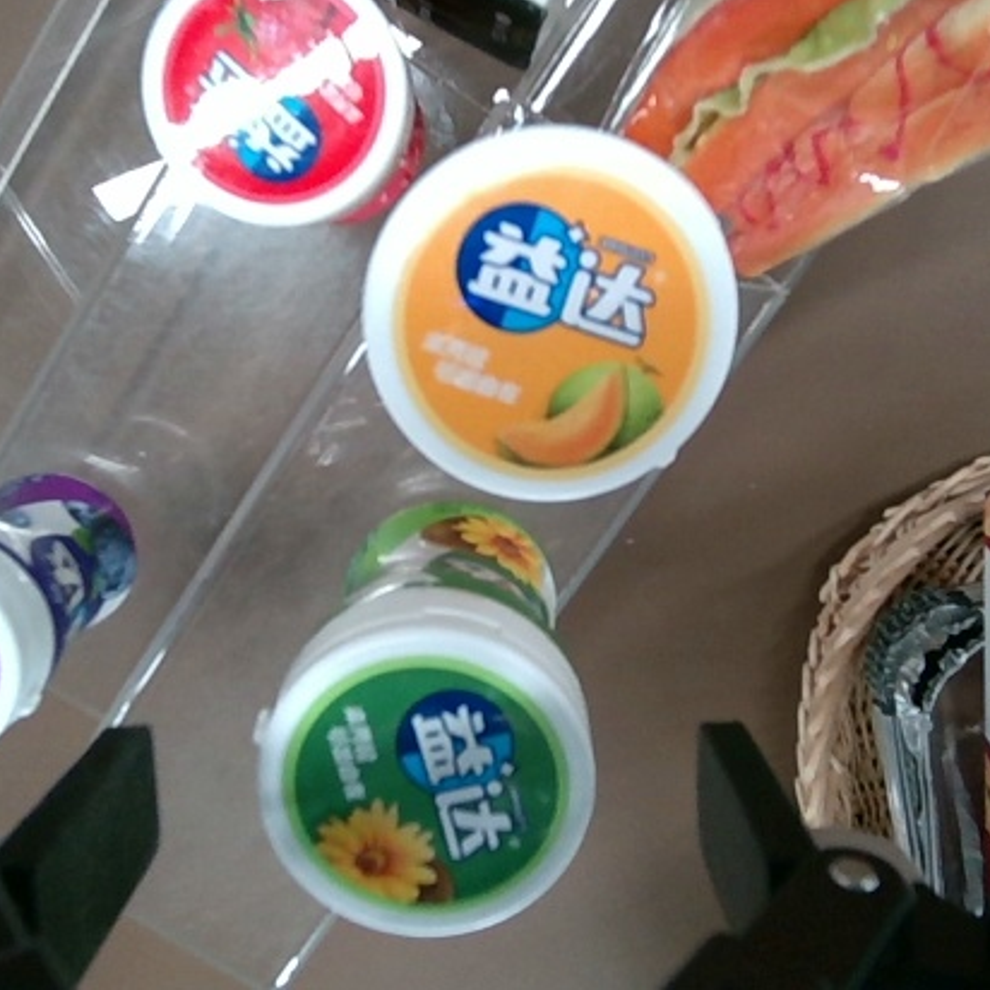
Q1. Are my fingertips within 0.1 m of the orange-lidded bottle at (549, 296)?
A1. yes

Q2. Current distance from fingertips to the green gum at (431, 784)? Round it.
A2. about 1 cm

